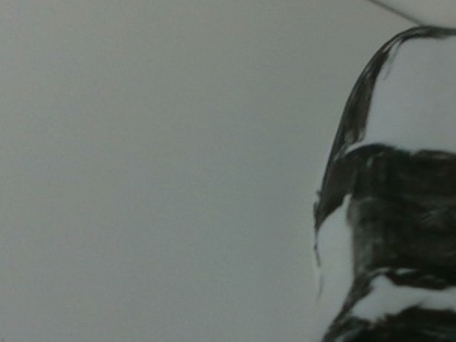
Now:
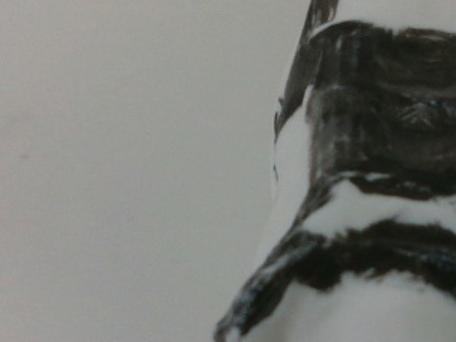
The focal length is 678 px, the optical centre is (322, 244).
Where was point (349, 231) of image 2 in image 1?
moved
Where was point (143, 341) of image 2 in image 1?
out of view
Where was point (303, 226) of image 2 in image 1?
moved
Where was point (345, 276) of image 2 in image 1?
moved
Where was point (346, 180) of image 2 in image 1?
moved
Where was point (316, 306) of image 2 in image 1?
moved
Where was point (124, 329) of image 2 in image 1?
out of view
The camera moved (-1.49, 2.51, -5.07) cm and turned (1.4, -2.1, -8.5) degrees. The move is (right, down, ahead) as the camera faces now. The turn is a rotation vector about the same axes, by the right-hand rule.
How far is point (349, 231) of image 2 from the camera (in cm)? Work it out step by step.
Match in image 1: it moved, so can't triangulate
Depth by eye ~ 8.8 cm
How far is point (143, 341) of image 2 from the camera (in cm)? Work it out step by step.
Match in image 1: out of view, so can't triangulate
Depth by eye ~ 22.9 cm
